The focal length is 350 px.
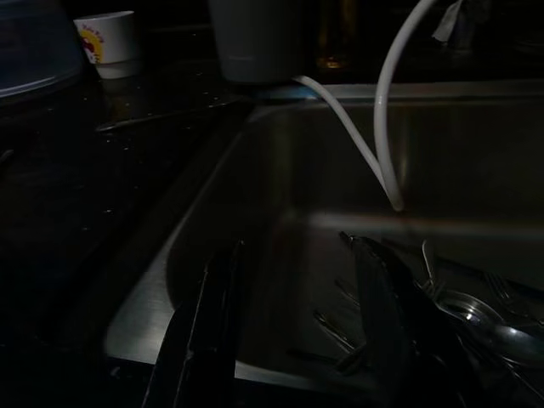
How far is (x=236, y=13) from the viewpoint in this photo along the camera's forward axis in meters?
0.377

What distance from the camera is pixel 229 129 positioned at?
1.175ft

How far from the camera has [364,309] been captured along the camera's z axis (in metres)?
0.101

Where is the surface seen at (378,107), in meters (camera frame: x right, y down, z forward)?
(0.093, -0.079, 0.297)

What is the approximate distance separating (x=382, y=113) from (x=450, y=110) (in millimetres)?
158

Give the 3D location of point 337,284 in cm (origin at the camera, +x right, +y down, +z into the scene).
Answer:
(8.3, 10.6, 42.7)

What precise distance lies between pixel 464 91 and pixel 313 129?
0.180 metres

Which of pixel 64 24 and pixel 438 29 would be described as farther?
pixel 64 24

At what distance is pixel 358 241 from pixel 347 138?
1.107 feet

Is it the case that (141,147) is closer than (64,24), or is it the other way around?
(141,147)

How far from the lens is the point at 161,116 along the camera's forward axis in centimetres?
35.0

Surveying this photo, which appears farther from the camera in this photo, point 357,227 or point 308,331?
point 357,227

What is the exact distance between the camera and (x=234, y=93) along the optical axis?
393mm

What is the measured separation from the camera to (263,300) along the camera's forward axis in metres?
0.398

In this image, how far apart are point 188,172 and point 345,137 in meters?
0.226

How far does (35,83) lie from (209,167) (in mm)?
329

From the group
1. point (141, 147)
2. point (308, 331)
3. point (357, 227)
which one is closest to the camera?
point (141, 147)

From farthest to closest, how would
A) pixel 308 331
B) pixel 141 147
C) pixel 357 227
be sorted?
pixel 357 227 → pixel 308 331 → pixel 141 147

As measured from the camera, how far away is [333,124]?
42.7cm

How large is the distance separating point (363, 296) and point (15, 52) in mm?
543

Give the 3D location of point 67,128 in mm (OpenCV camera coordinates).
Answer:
(-203, -70, 343)

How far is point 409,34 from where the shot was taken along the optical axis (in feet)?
0.978

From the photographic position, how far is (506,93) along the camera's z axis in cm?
38.9
